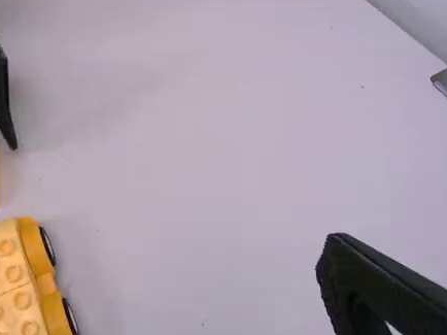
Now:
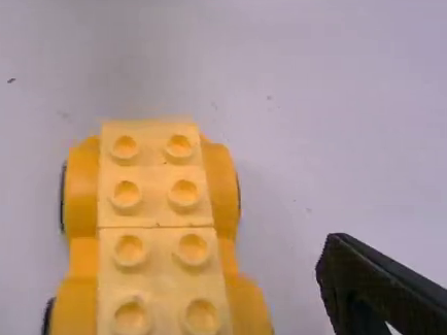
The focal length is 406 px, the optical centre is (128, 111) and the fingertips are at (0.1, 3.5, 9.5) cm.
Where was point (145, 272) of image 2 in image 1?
[2, 319]
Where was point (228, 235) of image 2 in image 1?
[46, 272]
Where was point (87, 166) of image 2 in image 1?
out of view
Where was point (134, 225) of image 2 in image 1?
out of view
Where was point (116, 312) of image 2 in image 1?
out of view
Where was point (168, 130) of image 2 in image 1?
out of view
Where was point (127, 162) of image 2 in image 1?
out of view
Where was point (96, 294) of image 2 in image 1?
out of view
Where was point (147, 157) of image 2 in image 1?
out of view
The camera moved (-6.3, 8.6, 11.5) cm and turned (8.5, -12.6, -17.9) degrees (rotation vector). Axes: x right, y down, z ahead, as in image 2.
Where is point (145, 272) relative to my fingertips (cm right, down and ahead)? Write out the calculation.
Match in image 1: (2, 319)
Lens distortion: small
With the camera's turn undone = (2, 319) rotated by (-8.5, 12.6, 17.9) degrees = (20, 347)
Shift in x = 20 − 145 = -125 px
Pixels from centre = 20 − 128 = -108 px
Depth = (focal length × move right − pixels from centre × move ahead) / shift = (406 × (-6.3) − (-108) × 11.5) / (-125) = (-2557.8 − (-1242)) / (-125) = -1315.8 / (-125) = 10.5 cm
Right of the camera = (x − centre x) × depth / focal length = (145 − 128) × 10.5 / 406 = 0.4 cm
Down from the camera = (y − centre y) × depth / focal length = (272 − 111) × 10.5 / 406 = 4.2 cm
Offset = (right, down, depth) − fingertips = (0.4, 4.2, 10.5) − (0.1, 3.5, 9.5) = (0.3, 0.7, 1.0) cm
Is that point where the fingertips would close? maybe
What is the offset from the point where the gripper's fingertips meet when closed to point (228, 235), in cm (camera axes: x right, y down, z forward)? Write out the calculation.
Match in image 1: (46, 272)
Lens distortion: small
With the camera's turn undone = (46, 272) rotated by (-8.5, 12.6, 17.9) degrees = (76, 318)
Shift in x = 76 − 228 = -152 px
Pixels from centre = 76 − 128 = -52 px
Depth = (focal length × move right − pixels from centre × move ahead) / shift = (406 × (-6.3) − (-52) × 11.5) / (-152) = (-2557.8 − (-598)) / (-152) = -1959.8 / (-152) = 12.9 cm
Right of the camera = (x − centre x) × depth / focal length = (228 − 128) × 12.9 / 406 = 3.2 cm
Down from the camera = (y − centre y) × depth / focal length = (235 − 111) × 12.9 / 406 = 3.9 cm
Offset = (right, down, depth) − fingertips = (3.2, 3.9, 12.9) − (0.1, 3.5, 9.5) = (3.1, 0.4, 3.4) cm
Is that point where the fingertips would close? no
